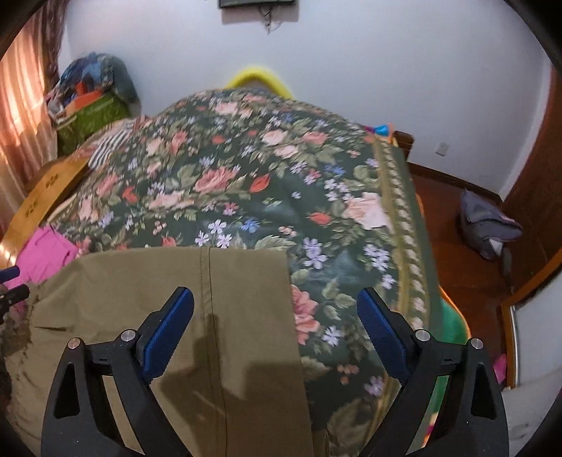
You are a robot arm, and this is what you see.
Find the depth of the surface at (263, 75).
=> 1001 mm
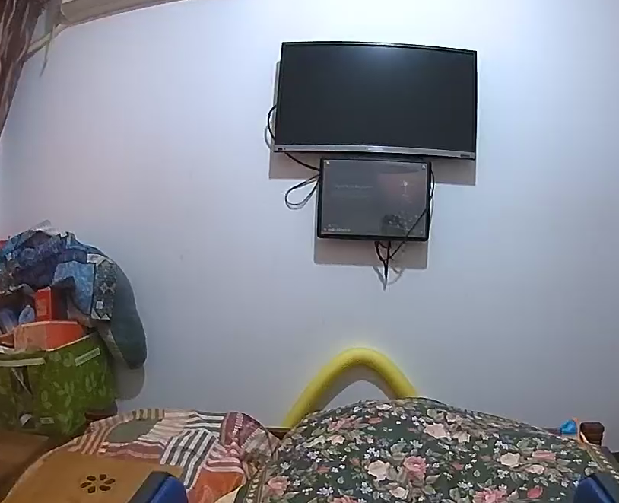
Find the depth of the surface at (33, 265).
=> 1552 mm
